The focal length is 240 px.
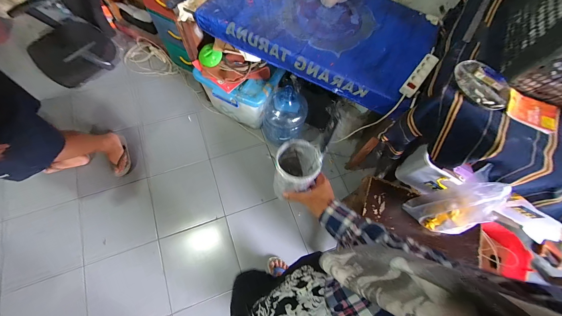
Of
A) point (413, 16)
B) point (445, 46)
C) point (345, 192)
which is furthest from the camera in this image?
point (345, 192)

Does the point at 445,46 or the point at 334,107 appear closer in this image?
the point at 445,46

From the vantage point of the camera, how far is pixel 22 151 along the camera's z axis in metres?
1.097

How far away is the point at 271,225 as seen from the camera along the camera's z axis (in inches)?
63.32

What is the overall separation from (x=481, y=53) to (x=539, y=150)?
44.0 cm

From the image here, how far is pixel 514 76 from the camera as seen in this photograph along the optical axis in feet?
2.783

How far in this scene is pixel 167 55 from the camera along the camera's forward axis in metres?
1.989

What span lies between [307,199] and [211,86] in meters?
1.158

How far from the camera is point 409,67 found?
107.1 cm

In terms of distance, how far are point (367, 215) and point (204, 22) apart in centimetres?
118.9

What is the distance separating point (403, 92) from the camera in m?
1.015

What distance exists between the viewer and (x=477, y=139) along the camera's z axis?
862 mm

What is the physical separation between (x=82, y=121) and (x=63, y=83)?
1.677 ft

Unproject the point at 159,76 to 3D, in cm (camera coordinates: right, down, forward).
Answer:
(-101.0, -67.5, 198.8)

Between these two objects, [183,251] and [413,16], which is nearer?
[413,16]

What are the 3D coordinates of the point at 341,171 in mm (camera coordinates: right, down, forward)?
(457, 101, 1805)

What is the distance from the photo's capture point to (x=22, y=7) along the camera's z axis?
1.872 meters

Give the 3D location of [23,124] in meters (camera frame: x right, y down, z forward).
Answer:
(-1.183, -0.153, 1.100)

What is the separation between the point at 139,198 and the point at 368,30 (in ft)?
5.505

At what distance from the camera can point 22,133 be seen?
1.098 metres

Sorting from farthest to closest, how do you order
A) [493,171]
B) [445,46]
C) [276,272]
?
[276,272], [445,46], [493,171]

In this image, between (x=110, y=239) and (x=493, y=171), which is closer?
(x=493, y=171)

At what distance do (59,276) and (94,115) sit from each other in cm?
121.7
